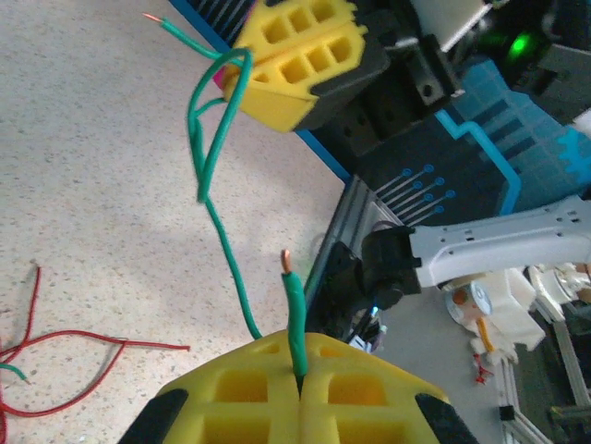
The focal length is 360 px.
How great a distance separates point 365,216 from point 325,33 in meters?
0.577

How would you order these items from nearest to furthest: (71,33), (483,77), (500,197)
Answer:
(71,33) → (483,77) → (500,197)

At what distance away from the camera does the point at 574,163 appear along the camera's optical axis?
0.625 meters

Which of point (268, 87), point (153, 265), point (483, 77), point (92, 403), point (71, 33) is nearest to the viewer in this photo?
point (268, 87)

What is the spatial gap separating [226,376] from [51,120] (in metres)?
0.413

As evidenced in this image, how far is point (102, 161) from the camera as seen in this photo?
39.2 cm

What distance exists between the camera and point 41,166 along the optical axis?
0.346 metres

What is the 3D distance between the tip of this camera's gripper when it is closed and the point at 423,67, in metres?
0.147

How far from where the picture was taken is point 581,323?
3.346 m

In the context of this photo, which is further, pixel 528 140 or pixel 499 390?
pixel 499 390

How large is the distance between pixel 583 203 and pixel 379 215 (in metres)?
0.394

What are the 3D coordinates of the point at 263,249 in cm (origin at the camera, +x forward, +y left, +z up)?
(49.3, 4.3, -3.8)

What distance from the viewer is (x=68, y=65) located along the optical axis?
0.421m

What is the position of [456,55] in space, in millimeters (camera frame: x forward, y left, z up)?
(209, -95, 97)

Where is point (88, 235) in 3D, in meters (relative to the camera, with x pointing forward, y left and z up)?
(0.346, 0.201, -0.013)

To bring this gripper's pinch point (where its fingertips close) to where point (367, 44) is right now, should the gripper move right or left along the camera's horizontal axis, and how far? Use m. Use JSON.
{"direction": "right", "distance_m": 0.030}

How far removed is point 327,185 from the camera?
0.676 m

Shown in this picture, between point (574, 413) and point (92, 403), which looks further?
point (574, 413)

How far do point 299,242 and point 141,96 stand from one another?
0.977 ft

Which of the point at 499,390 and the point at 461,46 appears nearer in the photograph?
the point at 461,46

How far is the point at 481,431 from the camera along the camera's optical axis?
63.4 centimetres

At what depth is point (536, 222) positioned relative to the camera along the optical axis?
0.395 meters

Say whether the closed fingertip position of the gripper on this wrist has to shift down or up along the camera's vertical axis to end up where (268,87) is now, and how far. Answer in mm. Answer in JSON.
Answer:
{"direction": "up", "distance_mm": 91}

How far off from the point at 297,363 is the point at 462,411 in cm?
69.6

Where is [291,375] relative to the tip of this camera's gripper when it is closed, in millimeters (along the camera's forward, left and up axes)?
(-23, 2, 4)

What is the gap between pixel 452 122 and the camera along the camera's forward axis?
648 mm

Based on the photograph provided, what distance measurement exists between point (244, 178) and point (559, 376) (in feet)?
12.711
